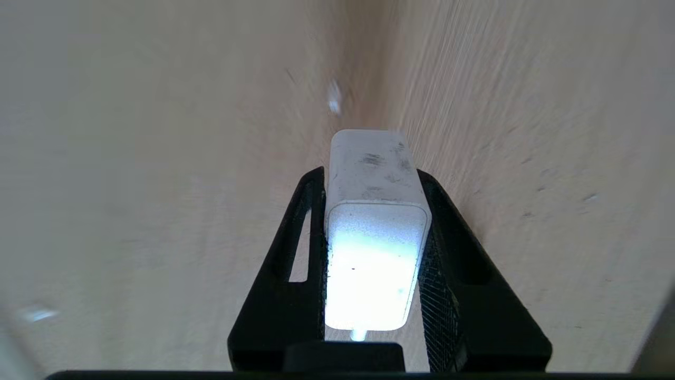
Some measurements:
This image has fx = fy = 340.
> Checking: how far is pixel <340, 307> from the adapter @ <374, 248>?
1.0 inches
> Measure the straight-line distance from pixel <140, 277> to pixel <549, 142>.
8.5 inches
> how much further is pixel <140, 277> than pixel <340, 307> from the cam
2.6 inches
> How far from pixel <644, 39> is pixel <366, 102>?
5.2 inches
> what is distance of the adapter @ <374, 248> to the camera
3.8 inches
> Please give distance of pixel <168, 280> from pixel <557, 336>.
8.4 inches
> Pixel <557, 336> or pixel <366, 102>: which one is nearer the camera?
pixel <366, 102>
> Would you say pixel <549, 142> lies more than 12 inches from where the camera is?
no
